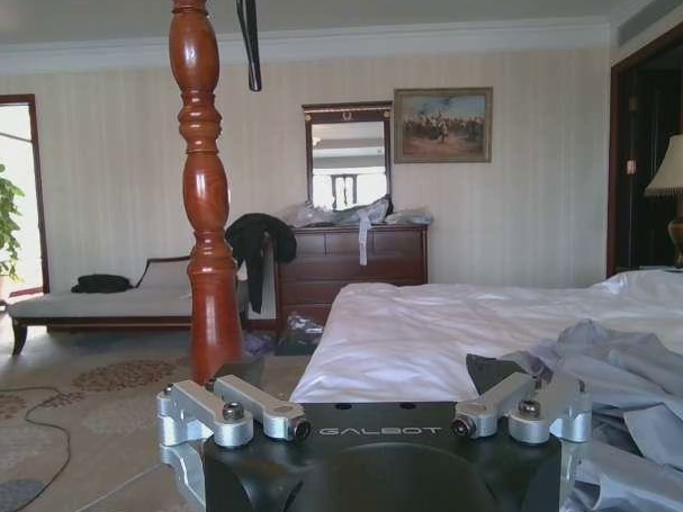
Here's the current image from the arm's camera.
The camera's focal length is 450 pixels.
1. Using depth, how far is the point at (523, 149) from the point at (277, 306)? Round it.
2.4 m
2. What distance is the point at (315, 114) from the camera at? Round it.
3.7 m
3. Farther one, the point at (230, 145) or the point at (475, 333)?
the point at (230, 145)
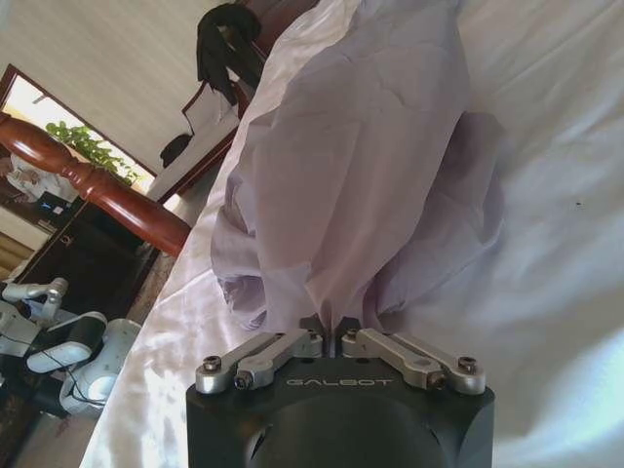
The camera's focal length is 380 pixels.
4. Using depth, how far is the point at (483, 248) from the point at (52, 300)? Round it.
2.7 m
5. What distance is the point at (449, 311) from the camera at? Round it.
0.3 m
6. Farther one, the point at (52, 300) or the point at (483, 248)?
the point at (52, 300)
